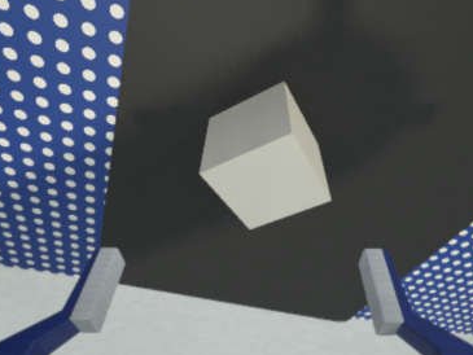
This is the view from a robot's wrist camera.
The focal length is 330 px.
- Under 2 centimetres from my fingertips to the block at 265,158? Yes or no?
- no
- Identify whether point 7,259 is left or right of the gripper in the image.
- left
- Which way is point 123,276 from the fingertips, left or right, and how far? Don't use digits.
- left by thirteen centimetres
